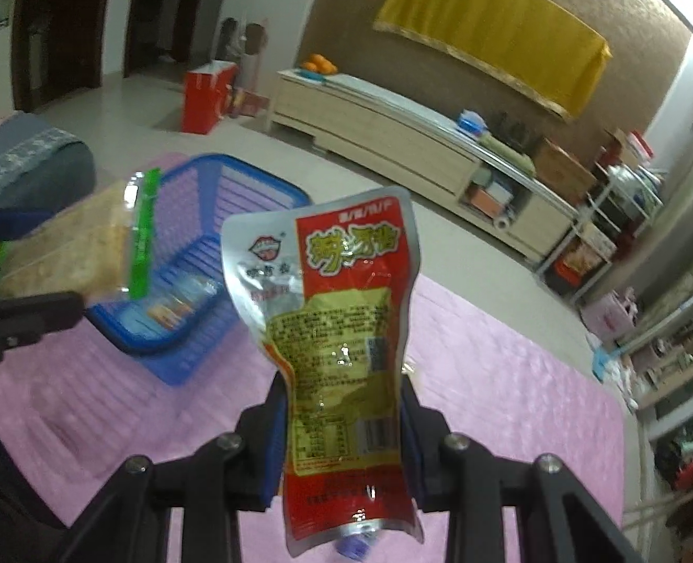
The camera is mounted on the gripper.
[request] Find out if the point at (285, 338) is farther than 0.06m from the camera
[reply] Yes
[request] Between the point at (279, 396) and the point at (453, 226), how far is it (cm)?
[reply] Around 158.9cm
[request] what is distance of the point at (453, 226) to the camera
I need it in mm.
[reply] Around 1547mm
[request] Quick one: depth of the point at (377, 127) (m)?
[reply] Around 1.433m
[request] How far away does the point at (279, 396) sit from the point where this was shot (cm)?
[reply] Around 9.6cm
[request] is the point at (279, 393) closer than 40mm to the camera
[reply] No
